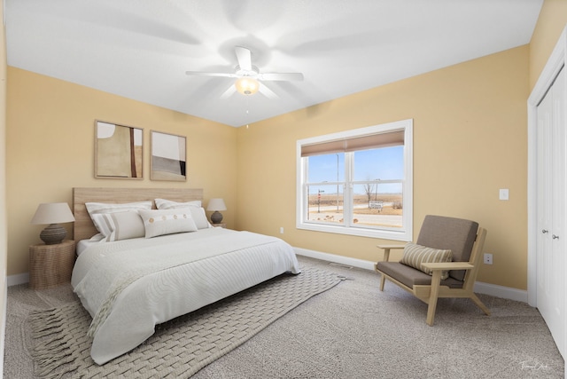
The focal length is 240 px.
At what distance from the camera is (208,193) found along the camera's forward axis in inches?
188

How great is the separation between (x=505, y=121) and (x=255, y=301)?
3234mm

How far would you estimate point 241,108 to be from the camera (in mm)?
4207

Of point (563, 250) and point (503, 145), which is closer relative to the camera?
point (563, 250)

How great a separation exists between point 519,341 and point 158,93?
15.7 ft

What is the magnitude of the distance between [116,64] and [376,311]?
389 cm

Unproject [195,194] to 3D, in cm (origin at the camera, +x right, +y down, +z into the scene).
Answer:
(-165, 10, 445)

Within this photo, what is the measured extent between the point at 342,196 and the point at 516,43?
2.62 meters

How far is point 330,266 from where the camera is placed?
142 inches

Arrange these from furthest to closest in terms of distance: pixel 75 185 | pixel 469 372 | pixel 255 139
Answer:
pixel 255 139 → pixel 75 185 → pixel 469 372

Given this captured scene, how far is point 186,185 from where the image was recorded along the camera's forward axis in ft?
14.6

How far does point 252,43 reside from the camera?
2375 mm

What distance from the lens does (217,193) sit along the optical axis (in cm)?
493

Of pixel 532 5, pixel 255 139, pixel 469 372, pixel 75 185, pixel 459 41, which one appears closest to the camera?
pixel 469 372

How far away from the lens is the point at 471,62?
2701 mm

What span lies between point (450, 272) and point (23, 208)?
4799mm

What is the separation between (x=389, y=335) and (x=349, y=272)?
146 centimetres

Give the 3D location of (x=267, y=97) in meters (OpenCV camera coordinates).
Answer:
(-0.25, -1.42, 3.65)

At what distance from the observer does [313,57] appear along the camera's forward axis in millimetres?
2646

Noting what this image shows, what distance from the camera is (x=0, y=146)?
1875 mm

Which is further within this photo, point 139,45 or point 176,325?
point 139,45

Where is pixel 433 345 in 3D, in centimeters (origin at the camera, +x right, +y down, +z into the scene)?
(111, 115, 175)

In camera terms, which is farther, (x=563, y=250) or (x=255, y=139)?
(x=255, y=139)
